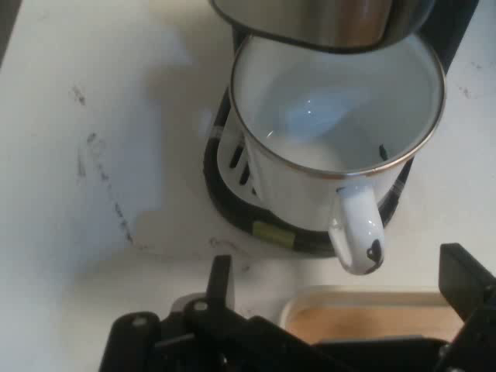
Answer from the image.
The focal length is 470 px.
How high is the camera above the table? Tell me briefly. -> It's 25.6 cm up.
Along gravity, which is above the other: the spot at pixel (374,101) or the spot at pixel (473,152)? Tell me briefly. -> It's the spot at pixel (374,101).
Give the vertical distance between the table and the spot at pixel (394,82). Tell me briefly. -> It's 8.3 cm up.
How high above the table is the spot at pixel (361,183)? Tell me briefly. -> It's 8.7 cm up.
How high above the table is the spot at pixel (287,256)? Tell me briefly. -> It's 0.0 cm up.
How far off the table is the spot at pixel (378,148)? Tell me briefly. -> Its height is 3.7 cm.
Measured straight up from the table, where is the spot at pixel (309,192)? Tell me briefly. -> Its height is 7.7 cm.
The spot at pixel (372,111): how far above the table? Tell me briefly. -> Its height is 5.6 cm.
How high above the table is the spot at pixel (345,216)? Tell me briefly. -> Its height is 7.8 cm.
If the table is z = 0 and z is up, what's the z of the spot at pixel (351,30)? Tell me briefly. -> It's 15.9 cm up.
